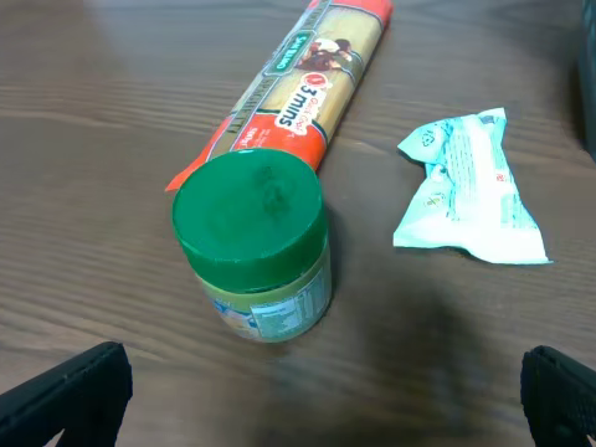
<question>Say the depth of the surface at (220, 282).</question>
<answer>169 millimeters</answer>
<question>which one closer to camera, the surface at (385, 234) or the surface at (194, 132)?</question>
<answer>the surface at (385, 234)</answer>
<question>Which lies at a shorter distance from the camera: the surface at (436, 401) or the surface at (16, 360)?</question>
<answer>the surface at (436, 401)</answer>
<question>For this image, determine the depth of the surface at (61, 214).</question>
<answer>298 millimeters</answer>
